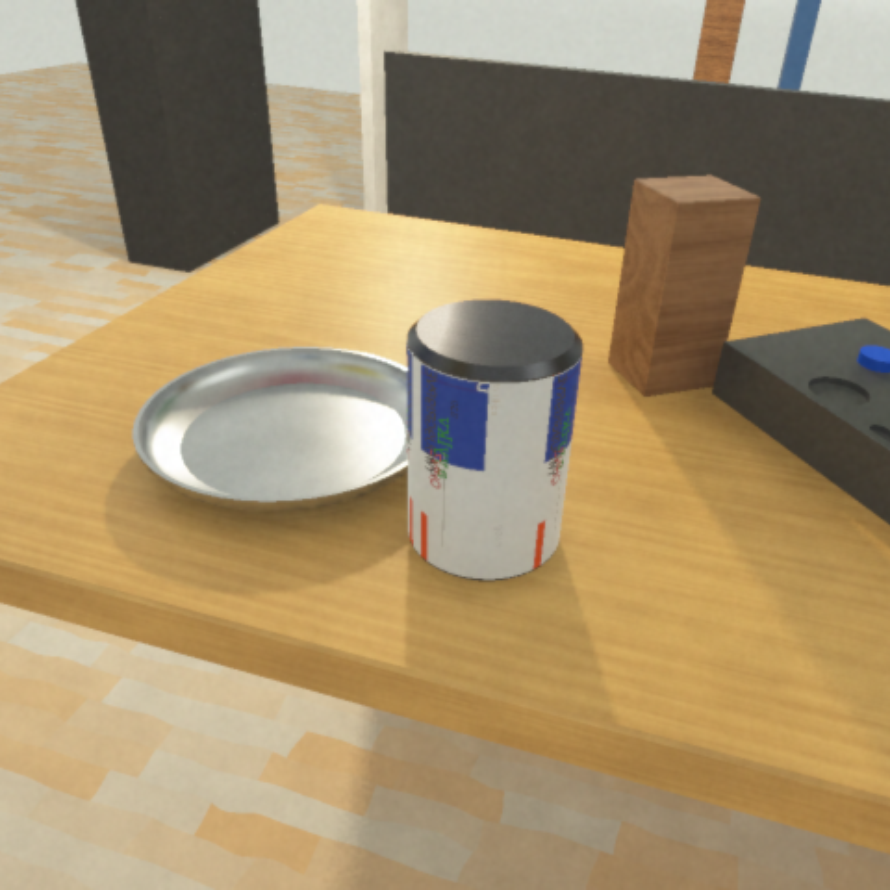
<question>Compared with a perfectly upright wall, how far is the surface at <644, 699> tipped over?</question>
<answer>90 degrees</answer>
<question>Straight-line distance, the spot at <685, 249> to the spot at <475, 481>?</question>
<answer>22.5 centimeters</answer>
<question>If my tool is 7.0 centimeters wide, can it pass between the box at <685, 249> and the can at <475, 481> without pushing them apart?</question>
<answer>yes</answer>
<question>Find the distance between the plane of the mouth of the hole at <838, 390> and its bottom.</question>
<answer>0.4 centimeters</answer>
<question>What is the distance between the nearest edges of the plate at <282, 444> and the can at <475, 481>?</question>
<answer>1.4 centimeters</answer>
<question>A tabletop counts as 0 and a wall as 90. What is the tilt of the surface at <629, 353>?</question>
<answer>90 degrees</answer>
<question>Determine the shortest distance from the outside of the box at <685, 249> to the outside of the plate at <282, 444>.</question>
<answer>13.9 centimeters</answer>
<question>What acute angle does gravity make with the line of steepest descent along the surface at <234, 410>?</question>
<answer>90 degrees</answer>
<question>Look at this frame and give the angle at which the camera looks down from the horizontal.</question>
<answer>33 degrees</answer>
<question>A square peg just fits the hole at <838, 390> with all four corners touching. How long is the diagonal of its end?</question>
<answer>3.4 centimeters</answer>
